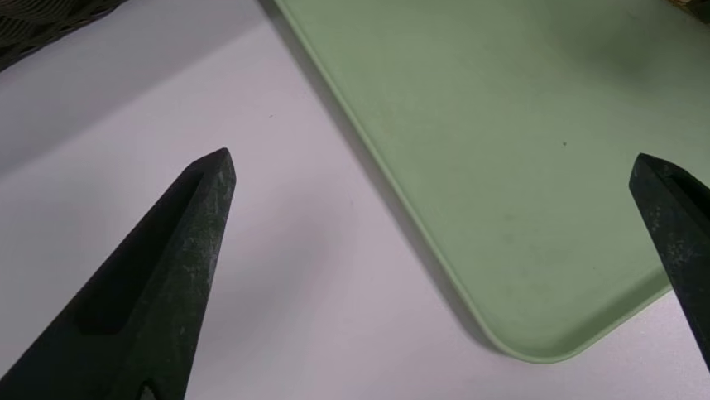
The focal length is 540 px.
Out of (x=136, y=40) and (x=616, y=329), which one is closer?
(x=616, y=329)

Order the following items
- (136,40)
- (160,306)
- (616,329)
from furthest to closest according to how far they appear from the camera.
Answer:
(136,40) → (616,329) → (160,306)

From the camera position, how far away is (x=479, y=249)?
263 millimetres

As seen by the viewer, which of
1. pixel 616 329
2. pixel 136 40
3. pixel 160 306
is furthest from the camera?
pixel 136 40

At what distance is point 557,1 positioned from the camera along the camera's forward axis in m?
0.275

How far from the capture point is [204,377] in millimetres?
266

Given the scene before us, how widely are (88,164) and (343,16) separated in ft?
0.493

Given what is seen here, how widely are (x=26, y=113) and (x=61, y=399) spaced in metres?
0.262

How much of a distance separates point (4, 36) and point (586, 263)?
0.291 meters

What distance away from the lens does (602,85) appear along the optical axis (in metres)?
0.269

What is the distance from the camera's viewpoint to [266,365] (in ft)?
0.870

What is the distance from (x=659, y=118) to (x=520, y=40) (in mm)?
83

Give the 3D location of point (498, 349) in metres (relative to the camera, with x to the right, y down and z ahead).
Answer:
(0.072, 0.074, 0.261)

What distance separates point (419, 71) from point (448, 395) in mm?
163

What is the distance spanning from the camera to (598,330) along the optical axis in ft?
0.828

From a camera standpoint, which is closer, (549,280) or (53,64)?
(549,280)

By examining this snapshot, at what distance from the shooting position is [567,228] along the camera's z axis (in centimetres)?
26.2

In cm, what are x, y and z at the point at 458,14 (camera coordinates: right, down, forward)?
(5.5, -9.8, 27.6)

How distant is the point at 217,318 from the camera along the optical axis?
0.881ft

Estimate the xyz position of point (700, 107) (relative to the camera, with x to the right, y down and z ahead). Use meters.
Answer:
(0.182, -0.049, 0.265)

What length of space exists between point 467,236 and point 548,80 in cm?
9.2

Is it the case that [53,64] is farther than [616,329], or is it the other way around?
[53,64]

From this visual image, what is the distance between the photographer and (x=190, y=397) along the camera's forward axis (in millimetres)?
265
